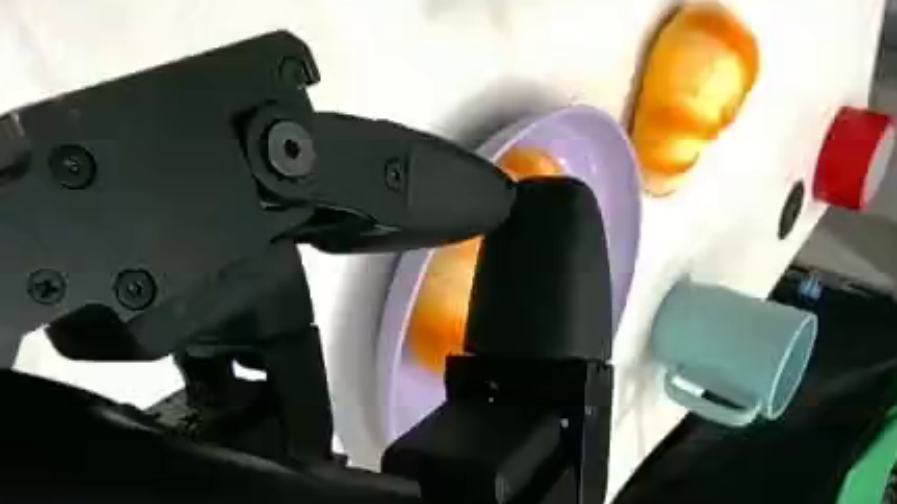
the mug at column 737, row 350 broader than 2 in
A: No
B: Yes
B

What's the distance to the mug at column 737, row 350 from the camera position?
A: 21.5 in
B: 12.6 in
A

